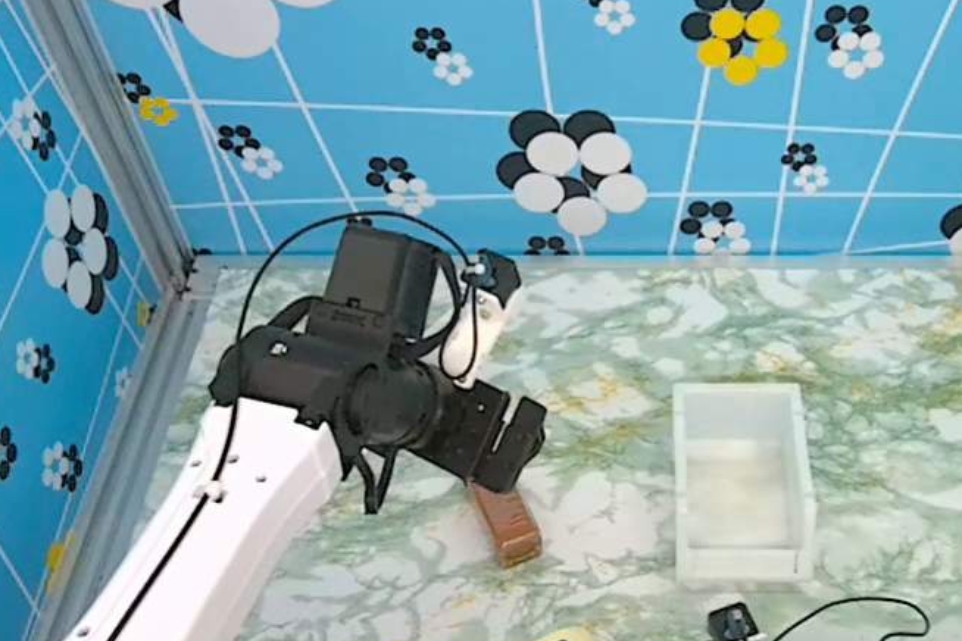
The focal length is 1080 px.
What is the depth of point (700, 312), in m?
1.187
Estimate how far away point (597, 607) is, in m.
0.961
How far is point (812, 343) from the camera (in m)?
1.154
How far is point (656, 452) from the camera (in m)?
1.069
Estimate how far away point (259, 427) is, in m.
0.534
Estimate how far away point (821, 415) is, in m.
1.095
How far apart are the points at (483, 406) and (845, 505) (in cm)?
44.3
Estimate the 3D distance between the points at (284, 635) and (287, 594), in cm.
4.0
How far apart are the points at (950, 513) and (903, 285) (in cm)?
29.4
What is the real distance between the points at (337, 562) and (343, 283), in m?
0.447
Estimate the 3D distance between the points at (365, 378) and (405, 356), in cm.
10.9
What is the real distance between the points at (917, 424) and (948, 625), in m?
0.218
